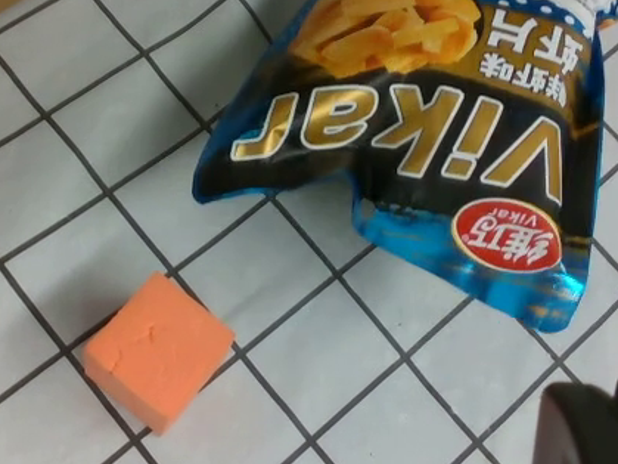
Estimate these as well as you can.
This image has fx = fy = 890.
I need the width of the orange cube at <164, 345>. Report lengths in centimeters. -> 3.5 cm.
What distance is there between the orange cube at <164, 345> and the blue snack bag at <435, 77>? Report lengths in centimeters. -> 13.3 cm.
